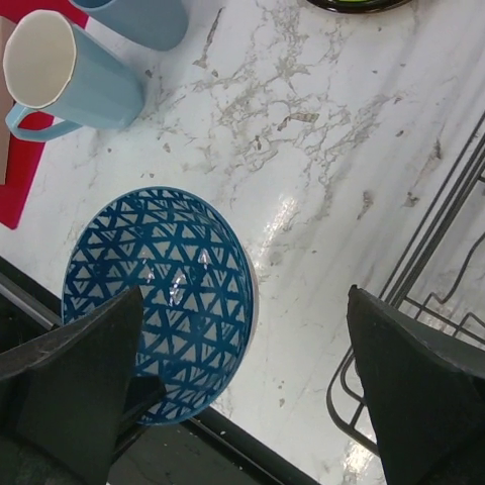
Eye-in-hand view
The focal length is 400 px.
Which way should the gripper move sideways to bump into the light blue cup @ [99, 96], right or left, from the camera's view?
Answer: Left.
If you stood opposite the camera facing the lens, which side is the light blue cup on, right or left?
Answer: Right.
